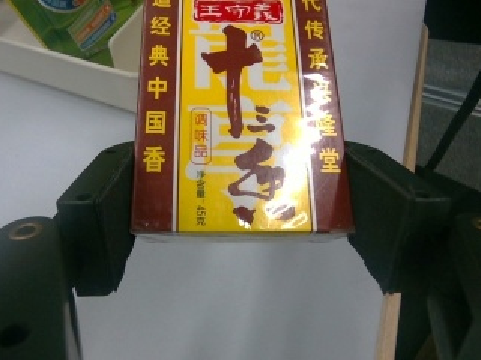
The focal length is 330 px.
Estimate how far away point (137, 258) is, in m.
0.194
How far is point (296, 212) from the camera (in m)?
0.079
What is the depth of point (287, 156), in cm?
8.3
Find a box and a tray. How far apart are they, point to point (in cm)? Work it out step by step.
Box: pixel (241, 171), depth ≈ 8.1 cm
Tray: pixel (17, 56), depth ≈ 22.8 cm
Offset across the image ≈ 17.0 cm
Depth offset = 22.8 − 8.1 = 14.7 cm
Total distance = √(offset across the image² + depth offset²) = √(17.0² + 14.7²) = 22.5 cm
